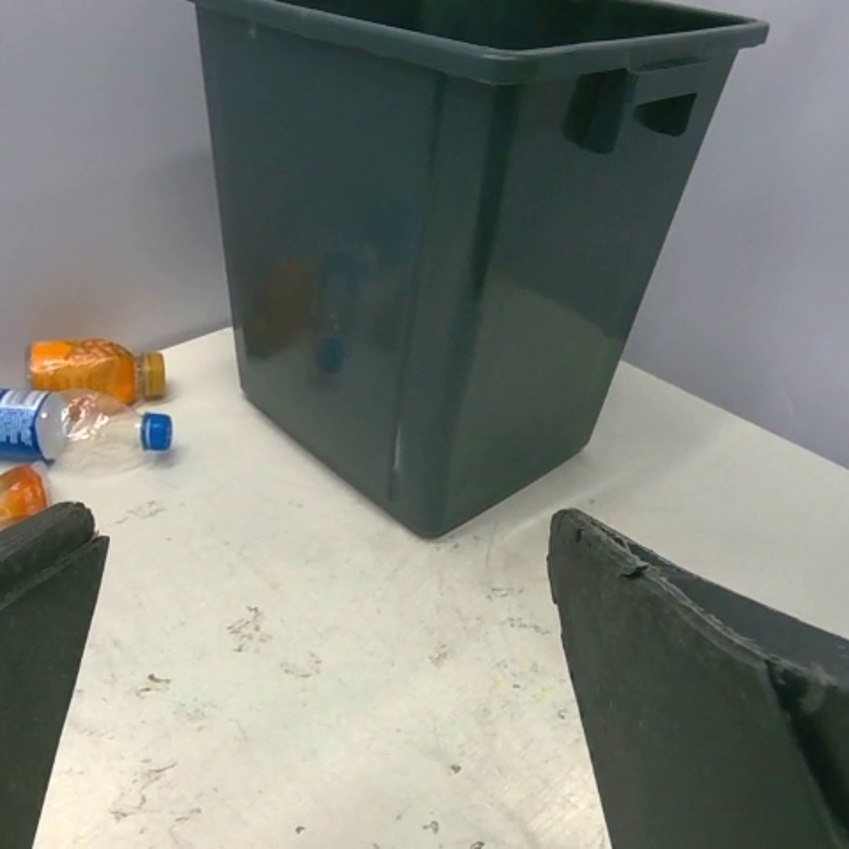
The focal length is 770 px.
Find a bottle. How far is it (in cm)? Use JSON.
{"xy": [71, 363], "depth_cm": 65.4}
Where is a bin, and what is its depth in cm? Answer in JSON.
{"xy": [457, 140], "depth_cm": 38.8}
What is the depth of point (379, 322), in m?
0.49
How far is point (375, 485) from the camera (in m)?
0.58
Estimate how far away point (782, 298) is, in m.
0.72
